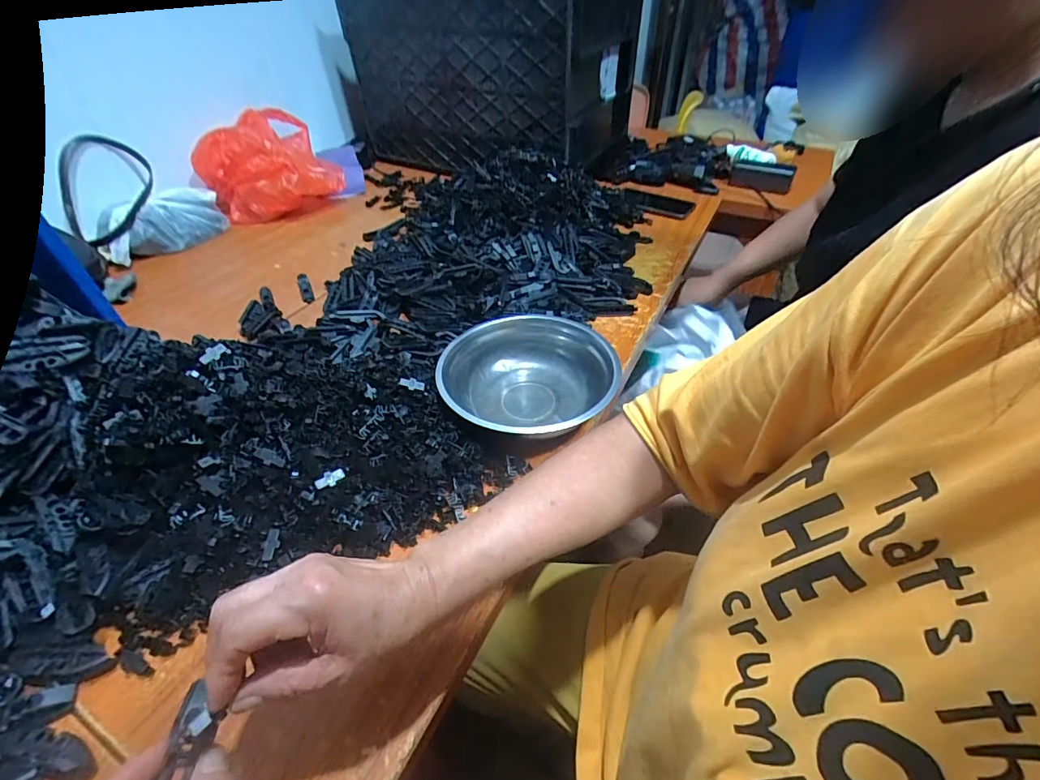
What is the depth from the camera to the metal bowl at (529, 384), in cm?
53.9
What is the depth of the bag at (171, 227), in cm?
88.4
